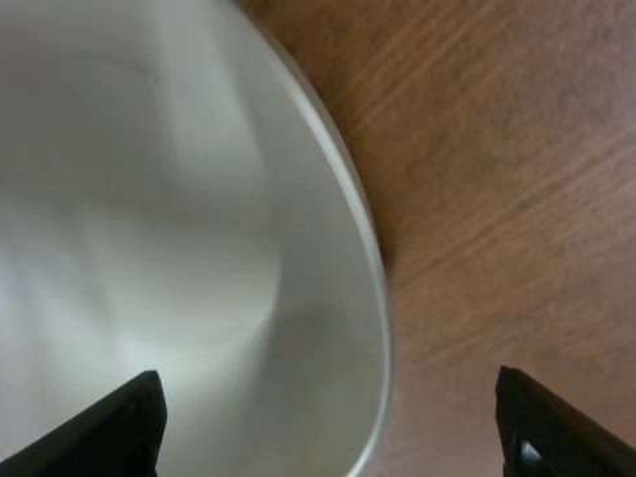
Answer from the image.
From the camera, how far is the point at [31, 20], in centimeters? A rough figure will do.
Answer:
13 cm
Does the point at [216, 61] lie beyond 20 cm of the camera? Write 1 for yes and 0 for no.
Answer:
0
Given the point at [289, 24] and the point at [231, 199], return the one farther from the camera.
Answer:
the point at [231, 199]
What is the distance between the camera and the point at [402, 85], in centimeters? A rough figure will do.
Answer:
11 cm
